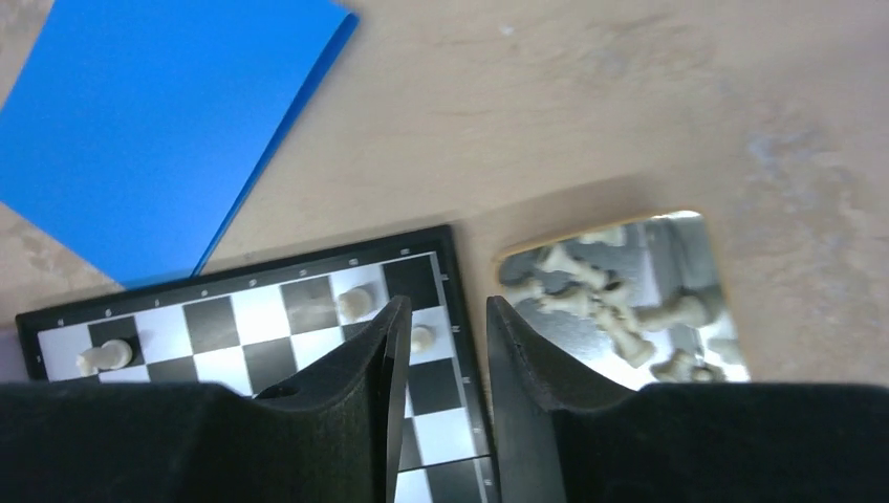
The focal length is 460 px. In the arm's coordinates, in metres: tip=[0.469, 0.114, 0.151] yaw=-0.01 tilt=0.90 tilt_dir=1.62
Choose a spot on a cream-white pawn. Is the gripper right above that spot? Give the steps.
Cream-white pawn: at (109, 356)
Going straight down, the gripper lands at: (463, 284)
Gap right in the picture ≈ -0.210 m
Gap up in the picture ≈ -0.043 m
Picture right, in the arm's axes = (cos(yaw), sin(yaw)) = (cos(-0.01), sin(-0.01)) = (1.000, -0.010)
Picture up, in the arm's axes = (-sin(yaw), cos(yaw)) = (0.010, 1.000)
Move = gap right × picture right + gap up × picture up = -0.210 × (1.000, -0.010) + (-0.043) × (0.010, 1.000) = (-0.210, -0.041) m
Goal = tip + move = (0.469, 0.114) + (-0.210, -0.041) = (0.259, 0.073) m
Length of the move = √((-0.210)² + (-0.041)²) = 0.214 m
Lined up (within 0.02 m)? 0.214 ≥ 0.02, so no
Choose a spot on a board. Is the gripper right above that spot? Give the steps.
Board: at (233, 327)
Going straight down, the gripper lands at: (463, 284)
Gap right in the picture ≈ -0.141 m
Gap up in the picture ≈ -0.026 m
Picture right, in the arm's axes = (cos(yaw), sin(yaw)) = (cos(-0.01), sin(-0.01)) = (1.000, -0.010)
Picture up, in the arm's axes = (-sin(yaw), cos(yaw)) = (0.010, 1.000)
Move = gap right × picture right + gap up × picture up = -0.141 × (1.000, -0.010) + (-0.026) × (0.010, 1.000) = (-0.141, -0.025) m
Goal = tip + move = (0.469, 0.114) + (-0.141, -0.025) = (0.328, 0.089) m
Length of the move = √((-0.141)² + (-0.025)²) = 0.143 m
Lined up (within 0.02 m)? 0.143 ≥ 0.02, so no
